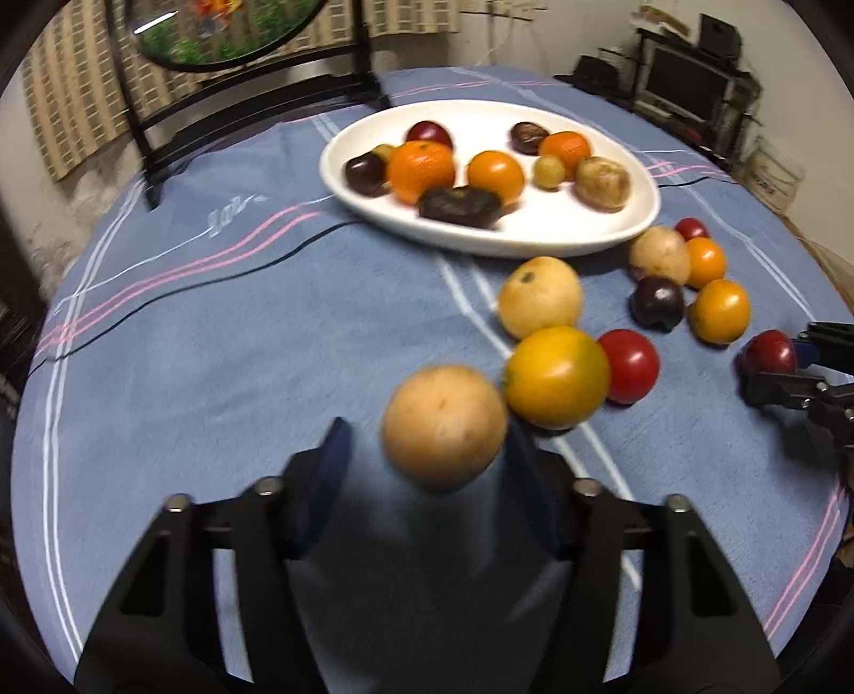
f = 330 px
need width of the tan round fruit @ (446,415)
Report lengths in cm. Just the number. 3.9
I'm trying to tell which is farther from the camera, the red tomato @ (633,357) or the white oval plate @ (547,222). white oval plate
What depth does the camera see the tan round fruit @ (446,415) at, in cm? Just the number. 9.9
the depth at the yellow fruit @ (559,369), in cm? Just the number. 10.0
